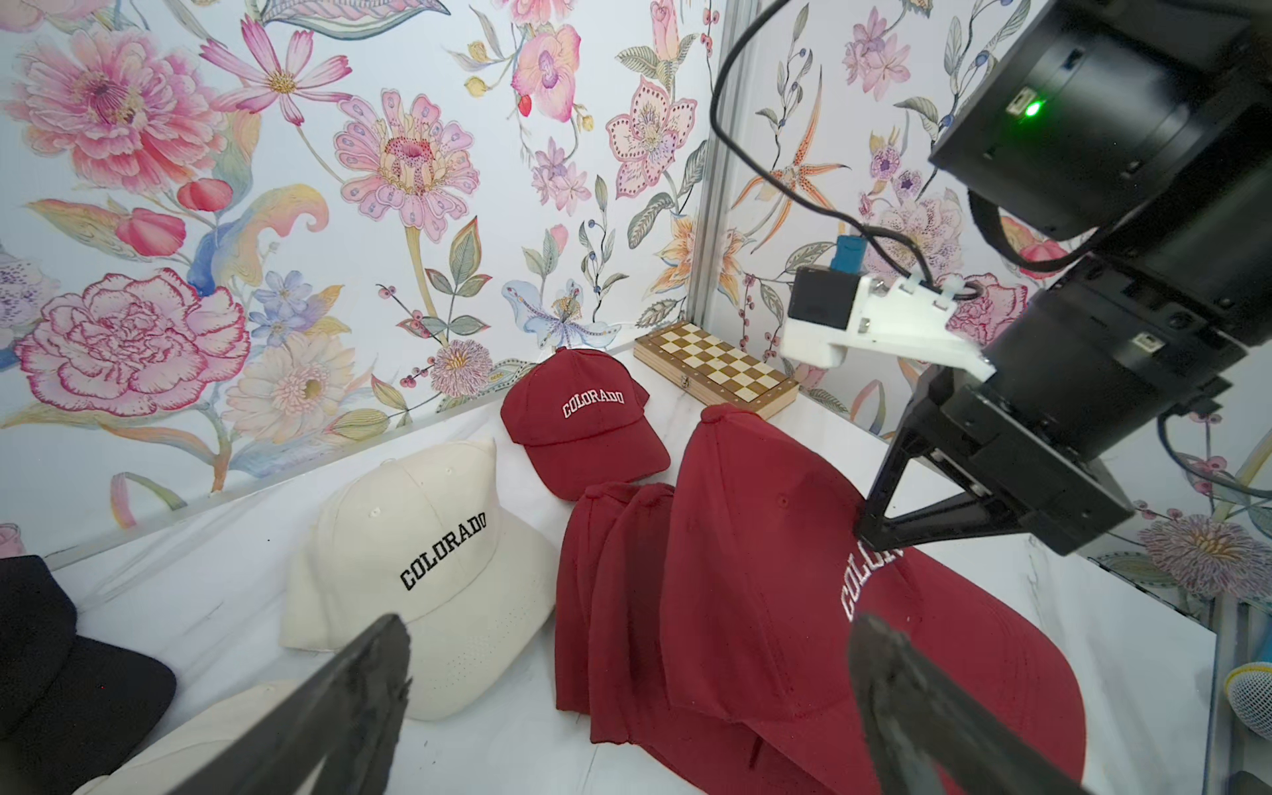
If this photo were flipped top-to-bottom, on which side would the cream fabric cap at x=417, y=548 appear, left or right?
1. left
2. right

1.

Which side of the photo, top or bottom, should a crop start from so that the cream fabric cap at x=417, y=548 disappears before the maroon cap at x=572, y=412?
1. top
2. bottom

2.

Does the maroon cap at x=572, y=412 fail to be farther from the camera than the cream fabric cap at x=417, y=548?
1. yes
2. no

2.

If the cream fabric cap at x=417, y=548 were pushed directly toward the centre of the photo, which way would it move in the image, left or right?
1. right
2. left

1.

